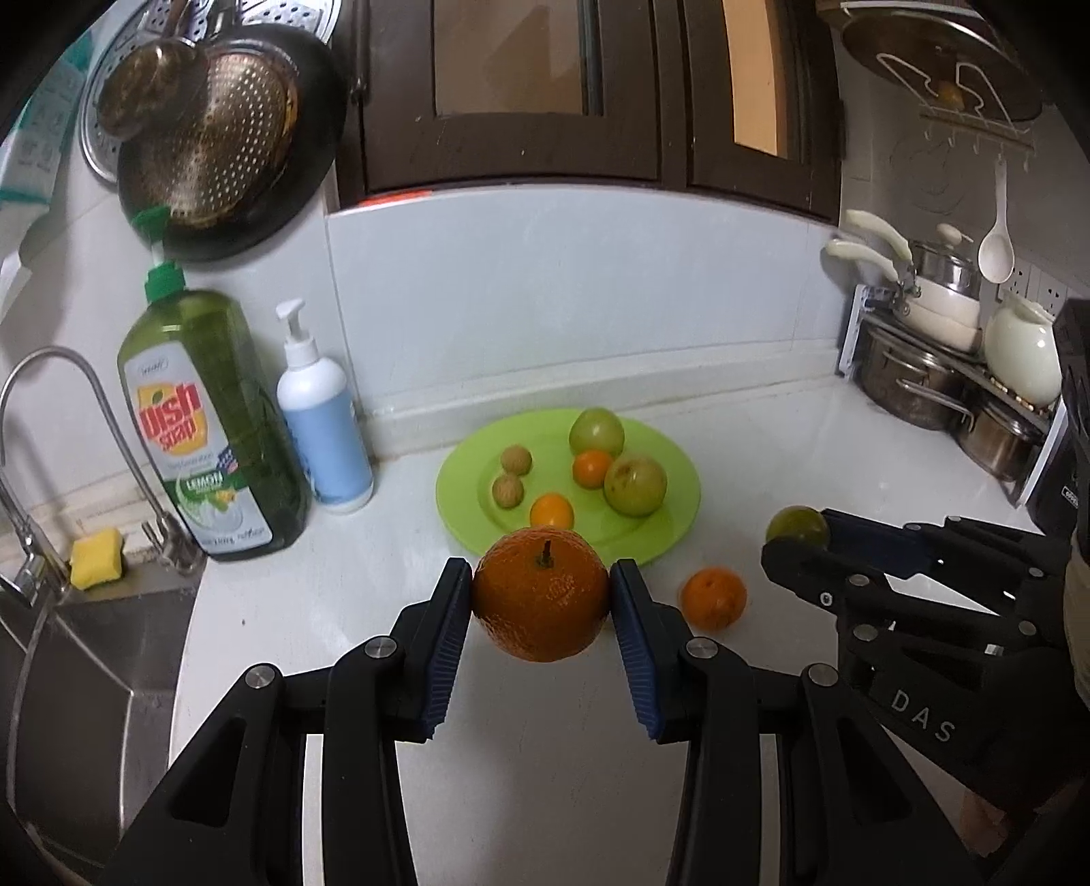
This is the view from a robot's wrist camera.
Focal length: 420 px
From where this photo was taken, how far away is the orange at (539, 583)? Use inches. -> 3.9
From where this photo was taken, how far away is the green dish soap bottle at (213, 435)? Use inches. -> 9.0
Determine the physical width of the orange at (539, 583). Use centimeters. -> 3.6
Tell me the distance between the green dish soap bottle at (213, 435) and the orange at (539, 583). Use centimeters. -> 26.8
